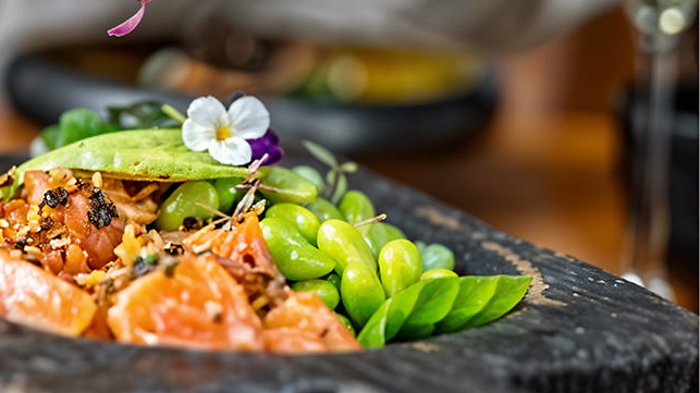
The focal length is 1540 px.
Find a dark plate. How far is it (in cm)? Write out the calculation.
Pixel: (291, 114)
Endpoints: (8, 84), (482, 127)
Apparent size = sqrt((482 - 8)**2 + (127 - 84)**2) = 476 px
Physical size ~ 20.1 cm
Depth = focal length * physical size / apparent size = 1540 * 20.1 / 476 = 65.0 cm
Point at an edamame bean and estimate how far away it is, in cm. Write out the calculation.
Pixel: (294, 252)
Endpoints: (261, 222), (321, 275)
Apparent size = sqrt((321 - 261)**2 + (275 - 222)**2) = 80 px
Physical size ~ 2.1 cm
Depth = focal length * physical size / apparent size = 1540 * 2.1 / 80 = 40.4 cm
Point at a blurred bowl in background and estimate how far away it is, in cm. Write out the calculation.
Pixel: (285, 88)
Endpoints: (11, 75), (494, 106)
Apparent size = sqrt((494 - 11)**2 + (106 - 75)**2) = 484 px
Physical size ~ 22.1 cm
Depth = focal length * physical size / apparent size = 1540 * 22.1 / 484 = 70.3 cm
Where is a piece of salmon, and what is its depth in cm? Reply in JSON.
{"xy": [19, 292], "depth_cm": 37.4}
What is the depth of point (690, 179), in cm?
55.0
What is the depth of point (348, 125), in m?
0.630
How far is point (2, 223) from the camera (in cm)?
40.8
